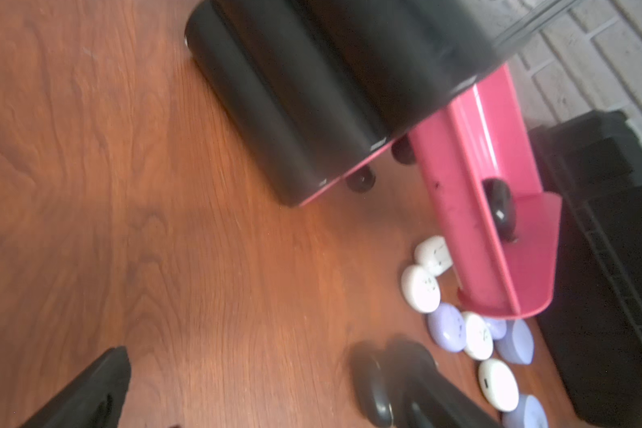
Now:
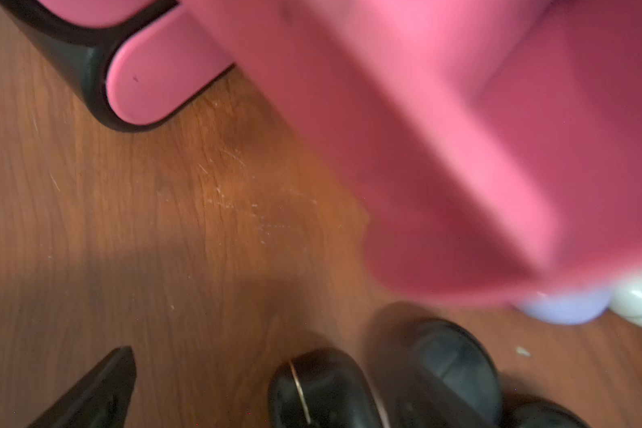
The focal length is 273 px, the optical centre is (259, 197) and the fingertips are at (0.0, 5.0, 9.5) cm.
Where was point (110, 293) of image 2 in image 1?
[274, 303]
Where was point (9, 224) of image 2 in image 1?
[213, 245]
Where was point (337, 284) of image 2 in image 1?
[374, 319]
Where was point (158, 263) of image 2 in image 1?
[297, 290]
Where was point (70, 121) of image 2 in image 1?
[244, 184]
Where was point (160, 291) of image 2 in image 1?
[299, 307]
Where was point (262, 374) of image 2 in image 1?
[346, 362]
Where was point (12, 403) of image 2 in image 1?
[225, 365]
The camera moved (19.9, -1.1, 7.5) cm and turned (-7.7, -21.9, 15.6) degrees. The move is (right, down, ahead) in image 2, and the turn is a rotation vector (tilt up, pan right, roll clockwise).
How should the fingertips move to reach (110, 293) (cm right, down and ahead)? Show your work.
In image 1: (274, 303)
Lens distortion: small
Corrected for the turn = (274, 303) rotated by (7.7, 21.9, -15.6) degrees = (409, 249)
Disparity in x = 409 - 110 = 299 px
Pixels from centre = 409 - 259 = 150 px
Depth = (focal length * move right - pixels from centre * move ahead) / disparity = (273 * 19.9 - 150 * 7.5) / 299 = (5432.7 - 1125) / 299 = 4307.7 / 299 = 14.4 cm
Right of the camera: about -7.8 cm
Down from the camera: about 4.7 cm
Offset = (right, down, depth) - fingertips = (-7.8, 4.7, 14.4) - (0.0, 5.0, 9.5) = (-7.8, -0.3, 4.9) cm
If I closed now, would that point be between the fingertips? no
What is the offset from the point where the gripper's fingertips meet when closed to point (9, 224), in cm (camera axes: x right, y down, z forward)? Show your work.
In image 1: (213, 245)
Lens distortion: small
Corrected for the turn = (213, 245) rotated by (7.7, 21.9, -15.6) degrees = (327, 205)
Disparity in x = 327 - 9 = 318 px
Pixels from centre = 327 - 259 = 68 px
Depth = (focal length * move right - pixels from centre * move ahead) / disparity = (273 * 19.9 - 68 * 7.5) / 318 = (5432.7 - 510) / 318 = 4922.7 / 318 = 15.5 cm
Right of the camera = (x - centre x) * depth / focal length = (9 - 259) * 15.5 / 273 = -14.2 cm
Down from the camera = (y - centre y) * depth / focal length = (224 - 197) * 15.5 / 273 = 1.5 cm
Offset = (right, down, depth) - fingertips = (-14.2, 1.5, 15.5) - (0.0, 5.0, 9.5) = (-14.2, -3.5, 6.0) cm
If I closed now, would that point be between the fingertips? no
